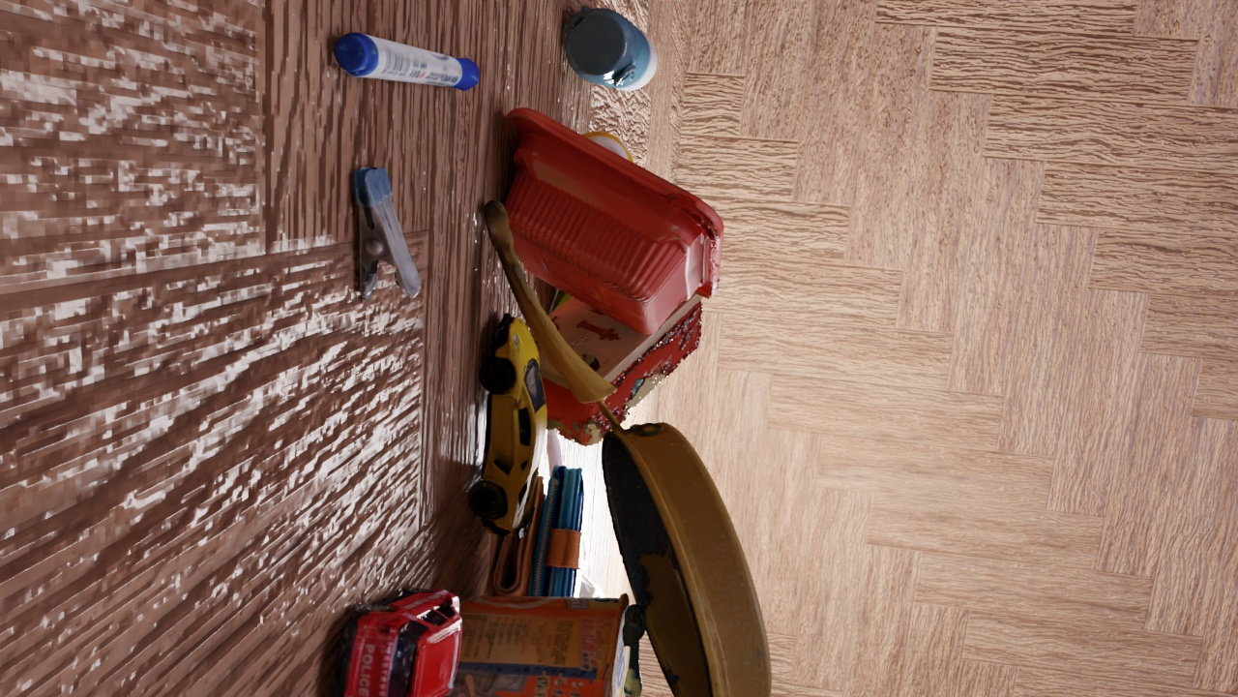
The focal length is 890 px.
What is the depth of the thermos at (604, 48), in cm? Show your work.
Opposite edges: (563, 50), (655, 50)
True size across the view ≈ 8.6 cm
Apparent size = 655 - 563 = 92 px
Distance from the camera = focal length · true size / apparent size = 890 · 8.6 / 92 = 83.2 cm
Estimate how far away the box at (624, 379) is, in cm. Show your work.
Opposite edges: (542, 357), (686, 357)
True size across the view ≈ 11.6 cm
Apparent size = 686 - 542 = 144 px
Distance from the camera = focal length · true size / apparent size = 890 · 11.6 / 144 = 71.7 cm
